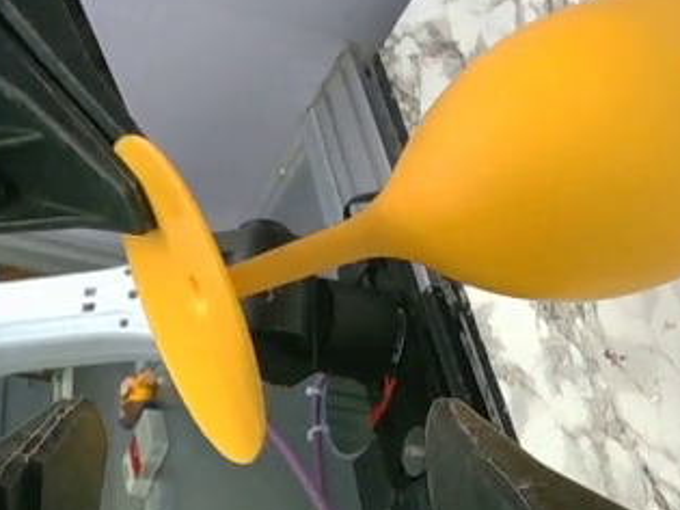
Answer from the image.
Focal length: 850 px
Operator: Distance of the spot at <128, 478> from the lens? No need to be exact. Don't use digits.
Robot: Ninety-seven centimetres
Operator: From the camera's viewpoint, is the spot at <132, 476> closer in than the spot at <517, 150>? Yes or no?
Robot: No
Operator: Distance of the spot at <132, 476> relative to the spot at <590, 476>? No need to be exact. Don't use digits.
Robot: Sixty-eight centimetres
